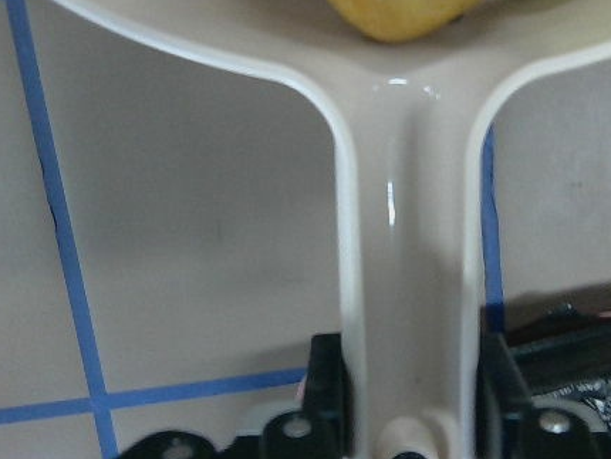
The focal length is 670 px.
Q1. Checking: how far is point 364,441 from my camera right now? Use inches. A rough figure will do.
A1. Point 364,441 sits about 6 inches away.

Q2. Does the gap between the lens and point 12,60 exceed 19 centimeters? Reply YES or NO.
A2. YES

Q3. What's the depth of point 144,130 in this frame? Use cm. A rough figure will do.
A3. It's 36 centimeters away.

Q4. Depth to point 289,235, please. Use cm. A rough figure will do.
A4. Maybe 37 centimeters.

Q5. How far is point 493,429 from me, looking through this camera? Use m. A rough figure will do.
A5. Maybe 0.13 meters.

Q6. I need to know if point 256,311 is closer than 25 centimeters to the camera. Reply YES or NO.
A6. NO

